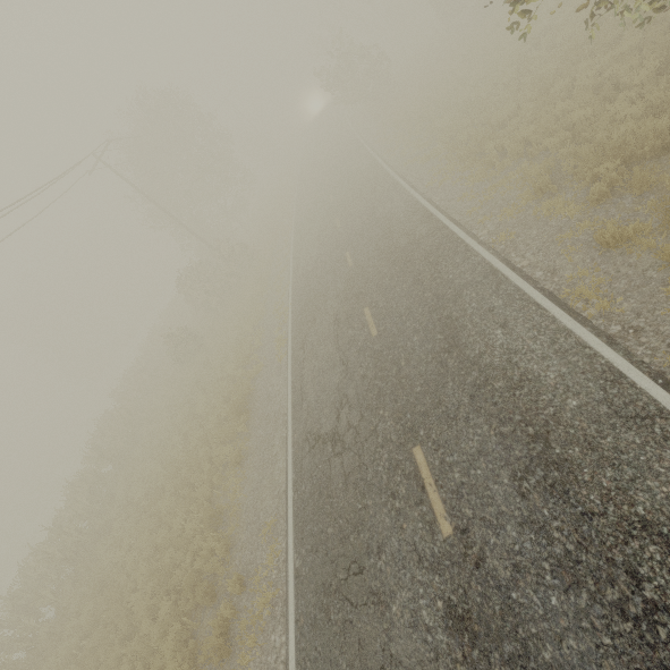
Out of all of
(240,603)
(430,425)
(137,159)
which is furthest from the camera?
(137,159)

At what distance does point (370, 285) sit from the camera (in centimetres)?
1273

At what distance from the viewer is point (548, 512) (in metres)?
5.03

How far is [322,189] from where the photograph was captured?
88.1 feet

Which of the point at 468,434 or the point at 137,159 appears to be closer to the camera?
the point at 468,434

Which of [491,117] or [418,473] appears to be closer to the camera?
[418,473]

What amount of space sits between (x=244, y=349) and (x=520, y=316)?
12827 mm

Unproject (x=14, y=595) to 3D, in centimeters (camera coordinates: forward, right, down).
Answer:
(1530, -1401, 1138)

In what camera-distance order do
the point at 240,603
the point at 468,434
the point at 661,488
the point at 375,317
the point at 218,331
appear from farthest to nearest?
the point at 218,331
the point at 375,317
the point at 240,603
the point at 468,434
the point at 661,488

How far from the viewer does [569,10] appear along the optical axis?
15.7 m

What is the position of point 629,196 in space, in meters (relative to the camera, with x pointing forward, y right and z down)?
(7.91, 6.28, -2.94)

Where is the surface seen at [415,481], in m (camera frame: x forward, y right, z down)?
(6.71, 1.50, 2.73)

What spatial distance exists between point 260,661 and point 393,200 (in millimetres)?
16066

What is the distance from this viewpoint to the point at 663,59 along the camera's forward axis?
31.7ft

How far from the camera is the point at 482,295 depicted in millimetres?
8741

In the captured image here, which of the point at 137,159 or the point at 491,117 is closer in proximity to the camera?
the point at 491,117

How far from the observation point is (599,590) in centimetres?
421

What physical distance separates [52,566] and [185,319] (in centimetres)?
2069

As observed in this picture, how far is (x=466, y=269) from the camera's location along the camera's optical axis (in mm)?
9789

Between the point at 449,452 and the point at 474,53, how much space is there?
80.4 feet

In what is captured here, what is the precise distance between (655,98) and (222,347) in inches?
748

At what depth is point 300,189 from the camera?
109 feet
